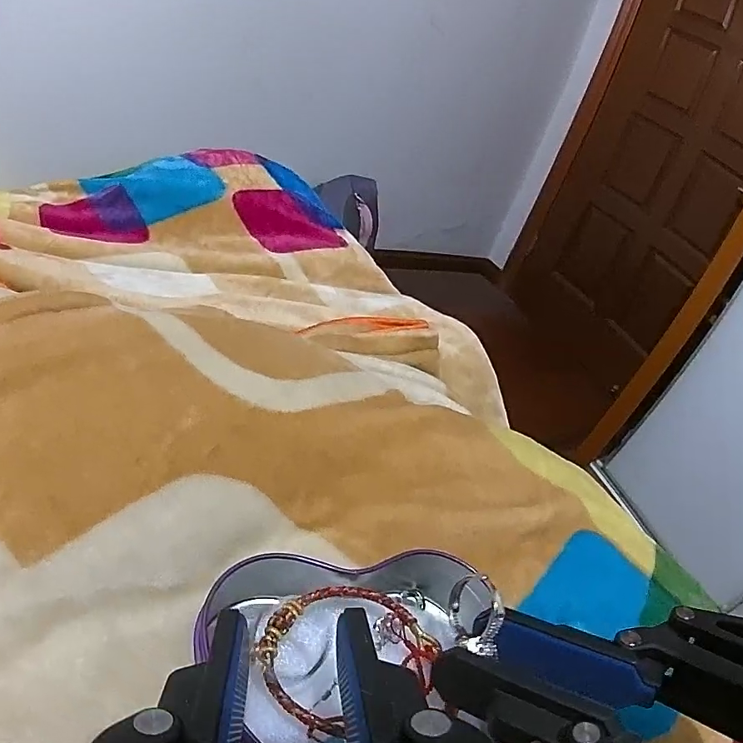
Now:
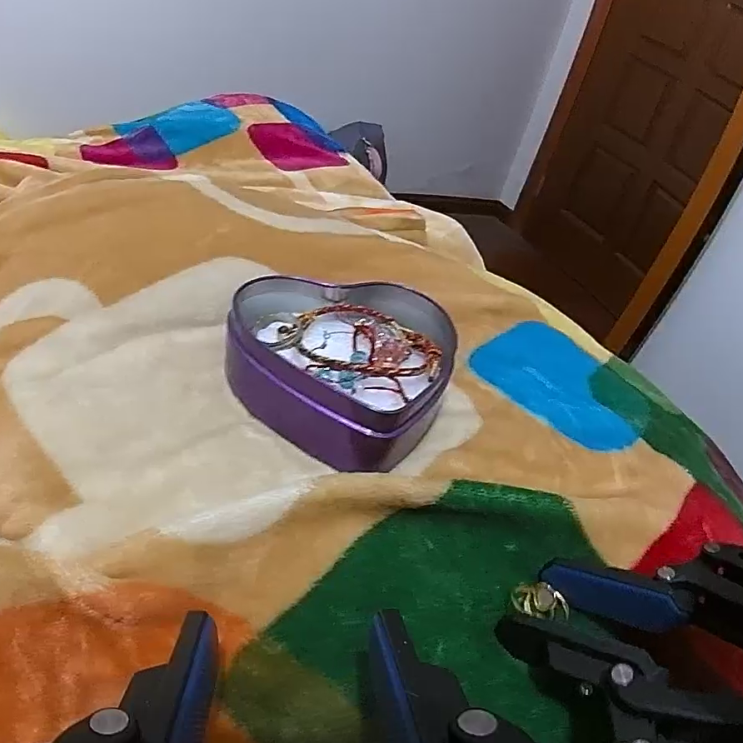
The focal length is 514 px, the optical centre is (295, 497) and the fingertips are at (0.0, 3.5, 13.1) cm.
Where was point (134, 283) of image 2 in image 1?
[62, 529]
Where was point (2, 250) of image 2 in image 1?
out of view
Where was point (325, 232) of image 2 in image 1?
[328, 405]
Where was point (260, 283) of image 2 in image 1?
[249, 567]
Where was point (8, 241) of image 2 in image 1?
out of view
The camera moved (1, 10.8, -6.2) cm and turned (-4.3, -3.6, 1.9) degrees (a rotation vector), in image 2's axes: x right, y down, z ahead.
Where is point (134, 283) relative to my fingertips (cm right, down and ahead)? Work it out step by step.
Same point in image 1: (62, 529)
Lens distortion: too large to triangulate
Depth ≈ 23.1 cm
Right of the camera ≈ -8.0 cm
Down from the camera ≈ -10.7 cm
From the fingertips = (right, down, depth) - fingertips = (-8.0, -10.7, 23.1) - (0.0, 3.5, 13.1) = (-8.0, -14.2, 10.0) cm
If I closed now, would that point be between the fingertips? no
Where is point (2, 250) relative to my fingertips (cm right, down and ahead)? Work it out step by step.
Same point in image 1: out of view, so can't triangulate
Depth ≈ 22.1 cm
Right of the camera ≈ -15.8 cm
Down from the camera ≈ -13.4 cm
From the fingertips = (right, down, depth) - fingertips = (-15.8, -13.4, 22.1) - (0.0, 3.5, 13.1) = (-15.8, -16.9, 9.0) cm
If I closed now, would that point be between the fingertips? no
